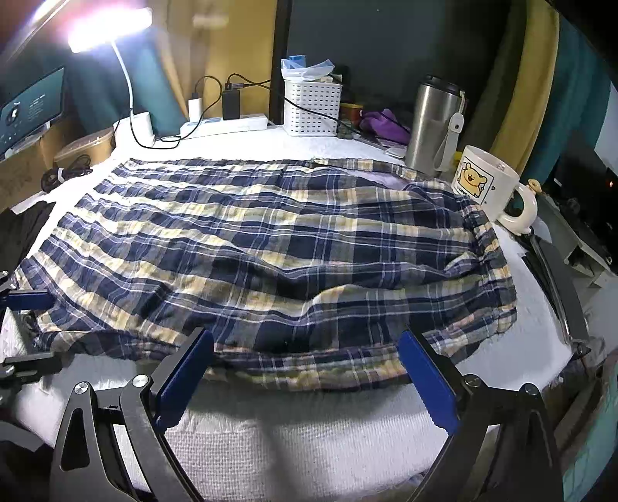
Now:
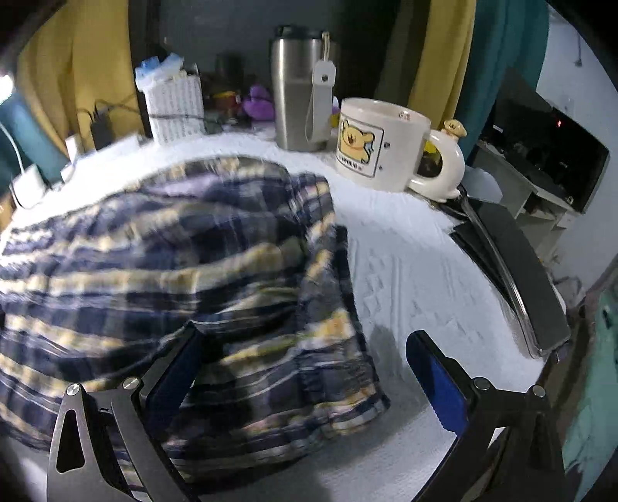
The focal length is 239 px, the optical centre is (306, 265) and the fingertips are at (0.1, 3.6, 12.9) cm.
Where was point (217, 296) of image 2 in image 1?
[432, 245]
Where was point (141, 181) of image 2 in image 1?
[327, 160]
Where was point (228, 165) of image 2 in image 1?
[407, 173]
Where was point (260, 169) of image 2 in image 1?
[442, 185]
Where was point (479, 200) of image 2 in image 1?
[542, 239]
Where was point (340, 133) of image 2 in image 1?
[460, 170]
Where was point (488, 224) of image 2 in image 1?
[546, 257]
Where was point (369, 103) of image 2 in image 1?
[482, 152]
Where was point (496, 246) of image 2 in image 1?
[551, 273]
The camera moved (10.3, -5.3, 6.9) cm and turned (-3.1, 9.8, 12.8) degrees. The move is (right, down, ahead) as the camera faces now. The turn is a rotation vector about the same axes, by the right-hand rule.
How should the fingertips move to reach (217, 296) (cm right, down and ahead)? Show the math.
Match in image 1: (432, 245)
Lens distortion: too large to triangulate
Estimated depth ≈ 10.2 cm
Right of the camera ≈ -4.0 cm
Down from the camera ≈ 1.4 cm
Offset = (right, down, depth) − fingertips = (-4.0, 1.4, 10.2) − (0.1, 3.6, 12.9) = (-4.1, -2.2, -2.7) cm
Between the fingers? no
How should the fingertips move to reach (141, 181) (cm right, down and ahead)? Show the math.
Match in image 1: (327, 160)
Lens distortion: too large to triangulate
Estimated depth ≈ 16.8 cm
Right of the camera ≈ -14.9 cm
Down from the camera ≈ -7.6 cm
Offset = (right, down, depth) − fingertips = (-14.9, -7.6, 16.8) − (0.1, 3.6, 12.9) = (-15.0, -11.2, 3.9) cm
Between the fingers? no
